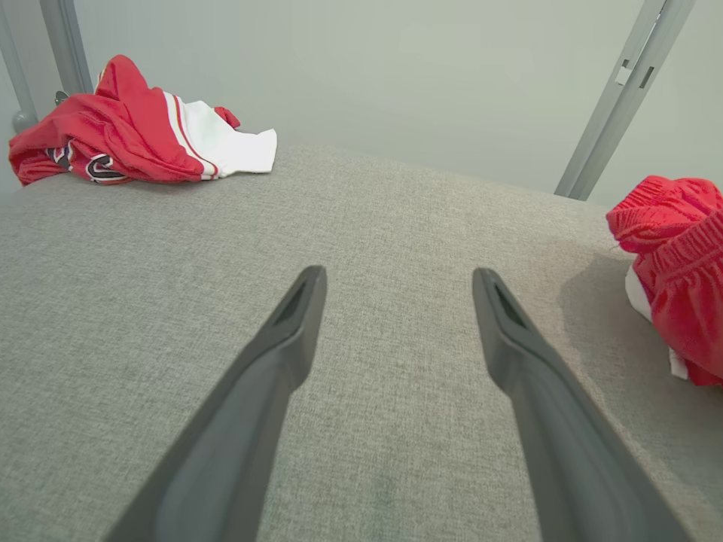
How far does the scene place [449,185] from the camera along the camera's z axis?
0.384 meters

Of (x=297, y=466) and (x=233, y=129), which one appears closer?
(x=297, y=466)

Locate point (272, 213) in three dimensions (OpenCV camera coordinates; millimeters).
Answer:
(-70, -46, 292)

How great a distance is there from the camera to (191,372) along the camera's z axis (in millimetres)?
186

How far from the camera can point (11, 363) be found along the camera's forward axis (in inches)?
7.11

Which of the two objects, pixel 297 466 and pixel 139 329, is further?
pixel 139 329

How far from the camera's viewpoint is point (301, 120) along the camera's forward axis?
713 millimetres

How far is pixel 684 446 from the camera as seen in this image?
0.180m

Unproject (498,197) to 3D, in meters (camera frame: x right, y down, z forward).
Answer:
(0.145, -0.078, 0.377)

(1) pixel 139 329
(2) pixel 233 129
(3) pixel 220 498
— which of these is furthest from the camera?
(2) pixel 233 129

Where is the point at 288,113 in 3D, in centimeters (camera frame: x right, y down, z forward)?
(-14.0, -30.7, 71.0)

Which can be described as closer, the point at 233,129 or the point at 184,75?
the point at 233,129

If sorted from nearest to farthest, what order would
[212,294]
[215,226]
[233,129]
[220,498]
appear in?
[220,498] → [212,294] → [215,226] → [233,129]

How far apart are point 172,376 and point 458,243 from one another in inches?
8.37

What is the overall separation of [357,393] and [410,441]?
34mm

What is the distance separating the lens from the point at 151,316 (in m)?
0.207

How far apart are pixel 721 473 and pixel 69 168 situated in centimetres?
49.4

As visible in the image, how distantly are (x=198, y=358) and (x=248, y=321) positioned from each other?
3.2 cm

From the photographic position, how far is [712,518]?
156 mm

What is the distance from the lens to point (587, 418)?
6.1cm

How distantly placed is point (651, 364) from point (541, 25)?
570 millimetres

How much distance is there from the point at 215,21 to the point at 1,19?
0.330 m

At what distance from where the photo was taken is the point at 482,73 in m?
0.604
